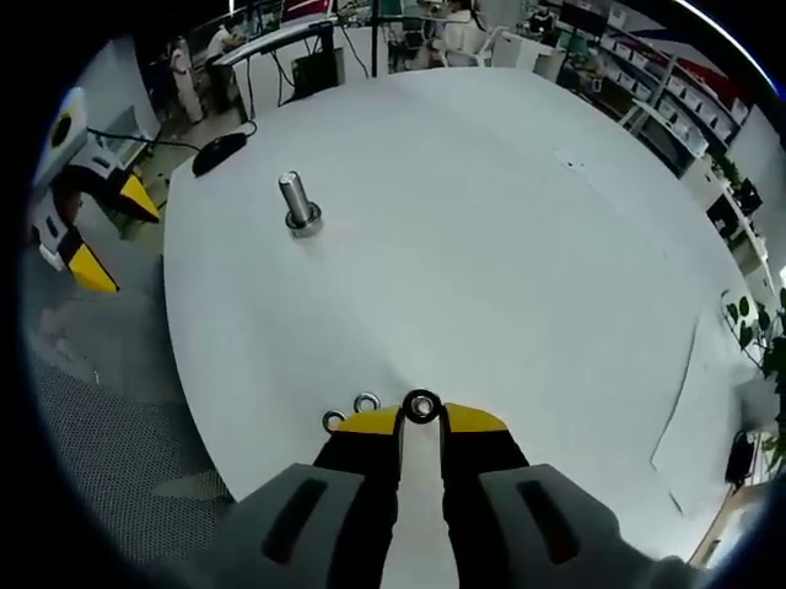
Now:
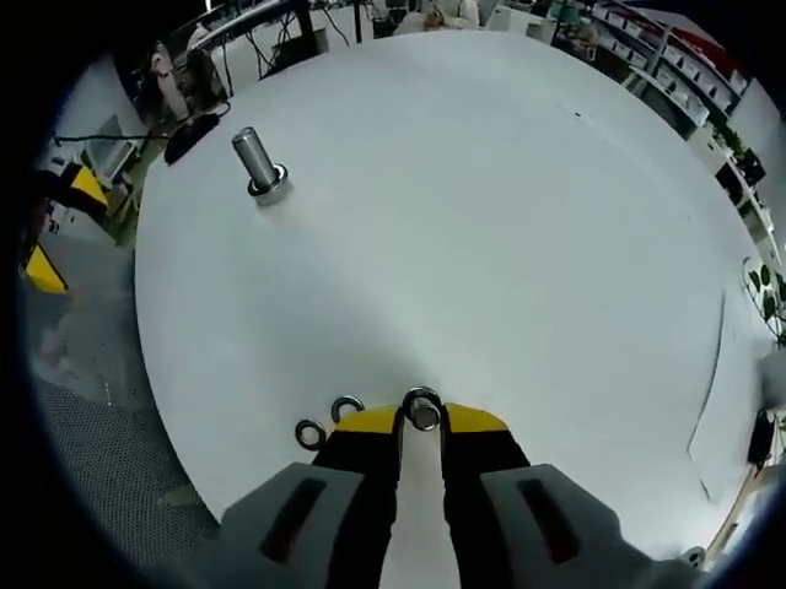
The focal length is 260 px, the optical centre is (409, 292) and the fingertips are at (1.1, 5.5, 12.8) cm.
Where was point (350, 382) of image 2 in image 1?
[366, 385]
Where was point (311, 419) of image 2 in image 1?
[336, 410]
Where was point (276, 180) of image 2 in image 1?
[311, 218]
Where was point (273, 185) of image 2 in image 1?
[308, 222]
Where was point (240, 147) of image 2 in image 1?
[285, 189]
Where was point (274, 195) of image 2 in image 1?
[308, 230]
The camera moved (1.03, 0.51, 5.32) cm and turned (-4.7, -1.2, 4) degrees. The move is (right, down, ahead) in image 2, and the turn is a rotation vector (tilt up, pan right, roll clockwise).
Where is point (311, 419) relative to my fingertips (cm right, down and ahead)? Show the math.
In image 1: (336, 410)
Lens distortion: too large to triangulate
Depth ≈ 13.1 cm
Right of the camera ≈ -5.7 cm
Down from the camera ≈ 7.4 cm
From the fingertips = (right, down, depth) - fingertips = (-5.7, 7.4, 13.1) - (1.1, 5.5, 12.8) = (-6.8, 1.9, 0.3) cm
Between the fingers? no
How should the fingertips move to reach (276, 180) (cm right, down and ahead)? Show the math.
In image 1: (311, 218)
Lens distortion: too large to triangulate
Depth ≈ 17.5 cm
Right of the camera ≈ -10.6 cm
Down from the camera ≈ -9.0 cm
From the fingertips = (right, down, depth) - fingertips = (-10.6, -9.0, 17.5) - (1.1, 5.5, 12.8) = (-11.7, -14.5, 4.7) cm
Between the fingers? no
